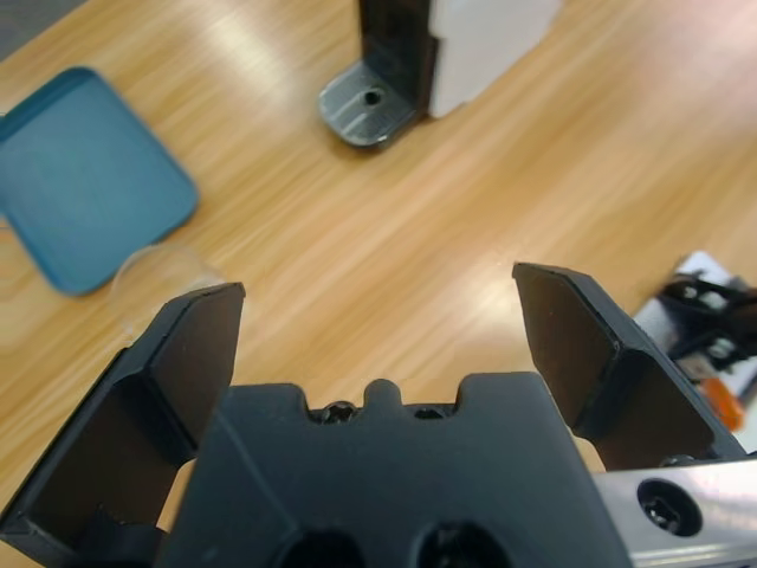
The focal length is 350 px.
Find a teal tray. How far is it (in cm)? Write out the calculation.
Position in the image: (83, 206)
Edges: (15, 228), (147, 128)
Apparent size = √((147 − 15)² + (228 − 128)²) = 166 px
Actual size ≈ 16.7 cm
Depth = focal length × actual size / apparent size = 350 × 16.7 / 166 = 35.2 cm
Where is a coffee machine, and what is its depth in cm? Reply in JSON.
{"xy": [484, 42], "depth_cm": 31.0}
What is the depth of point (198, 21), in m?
0.395
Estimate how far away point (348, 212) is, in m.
0.352
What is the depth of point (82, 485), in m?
0.061
